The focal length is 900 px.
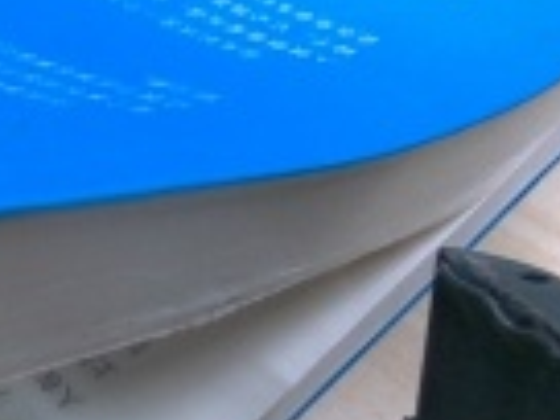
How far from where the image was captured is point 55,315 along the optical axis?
0.250 ft

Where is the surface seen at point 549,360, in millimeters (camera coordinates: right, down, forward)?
(22, 13, 82)

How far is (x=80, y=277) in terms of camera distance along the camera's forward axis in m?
0.07

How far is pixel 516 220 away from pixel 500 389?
92 millimetres

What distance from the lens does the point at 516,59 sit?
149 mm

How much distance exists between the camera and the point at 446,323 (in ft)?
0.32

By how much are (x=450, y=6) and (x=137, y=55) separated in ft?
0.20

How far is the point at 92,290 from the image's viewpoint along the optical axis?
7.8 cm

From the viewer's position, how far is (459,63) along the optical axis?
0.13 metres

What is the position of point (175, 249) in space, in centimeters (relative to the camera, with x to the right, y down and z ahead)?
(-1.0, 0.4, 8.3)

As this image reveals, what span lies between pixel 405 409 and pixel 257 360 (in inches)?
0.99

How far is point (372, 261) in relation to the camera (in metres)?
0.15

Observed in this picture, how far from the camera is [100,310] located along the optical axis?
81mm

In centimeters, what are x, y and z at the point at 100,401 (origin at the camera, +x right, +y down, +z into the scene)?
(-2.7, 2.9, 13.2)

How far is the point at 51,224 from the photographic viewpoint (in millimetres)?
69
